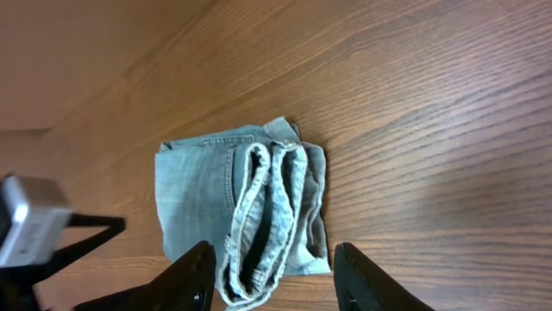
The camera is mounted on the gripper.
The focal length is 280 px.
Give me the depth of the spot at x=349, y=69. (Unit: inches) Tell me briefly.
The distance between the lens and the spot at x=349, y=69 is 12.6 in.
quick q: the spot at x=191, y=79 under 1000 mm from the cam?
Yes.
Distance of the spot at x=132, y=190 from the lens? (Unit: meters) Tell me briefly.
The distance between the lens and the spot at x=132, y=190 is 0.568 m.
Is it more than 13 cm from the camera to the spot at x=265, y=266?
Yes.
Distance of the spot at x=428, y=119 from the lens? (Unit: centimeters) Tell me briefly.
From the lens, the spot at x=428, y=119 is about 27.6 cm away.
